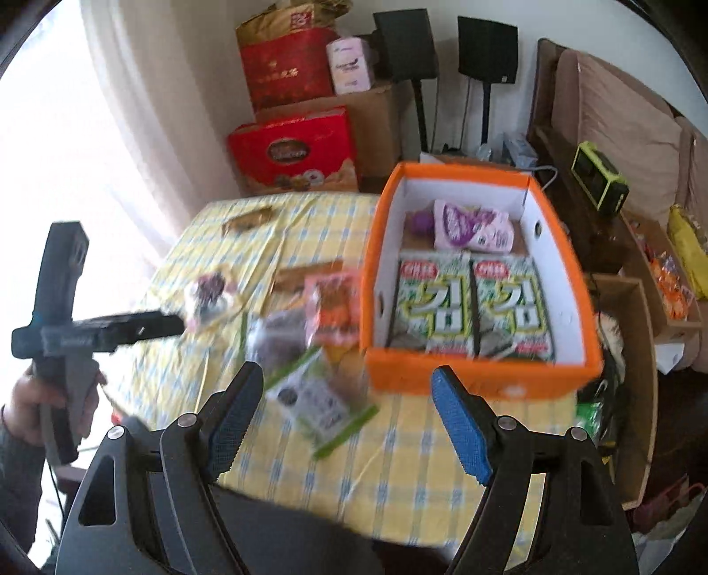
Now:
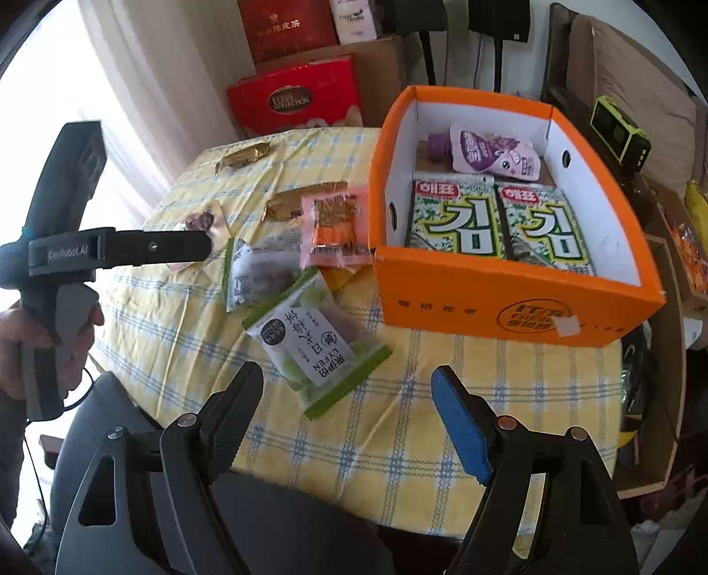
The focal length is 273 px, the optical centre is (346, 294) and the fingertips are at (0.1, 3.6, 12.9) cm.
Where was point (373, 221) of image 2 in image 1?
[364, 319]
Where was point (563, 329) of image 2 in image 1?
[518, 392]
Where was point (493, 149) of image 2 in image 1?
[471, 223]
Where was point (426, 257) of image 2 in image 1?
[401, 358]
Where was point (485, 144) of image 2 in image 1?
[465, 218]
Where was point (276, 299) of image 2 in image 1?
[288, 369]
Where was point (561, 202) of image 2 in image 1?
[529, 272]
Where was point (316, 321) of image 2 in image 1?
[320, 389]
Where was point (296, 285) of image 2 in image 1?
[304, 358]
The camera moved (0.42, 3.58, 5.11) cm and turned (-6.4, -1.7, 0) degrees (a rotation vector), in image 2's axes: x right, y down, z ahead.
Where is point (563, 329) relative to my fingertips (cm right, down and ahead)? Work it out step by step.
Same point in image 1: (518, 392)
Lens distortion: too large to triangulate
Depth by eye ≈ 12.5 cm
Right of the camera ≈ 13.0 cm
Down from the camera ≈ 2.1 cm
From the fingertips = (right, down, depth) - fingertips = (13.0, 2.1, 12.5) - (0.1, 3.6, 12.9) = (12.9, -1.5, -0.4) cm
Between the fingers? no
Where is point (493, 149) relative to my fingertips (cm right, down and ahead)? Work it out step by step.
Same point in image 1: (471, 223)
Lens distortion: too large to triangulate
Depth by eye ≈ 22.4 cm
Right of the camera ≈ 15.2 cm
Down from the camera ≈ -15.1 cm
From the fingertips = (right, down, depth) - fingertips = (15.2, -15.1, 22.4) - (0.1, 3.6, 12.9) = (15.1, -18.7, 9.5) cm
Between the fingers? no
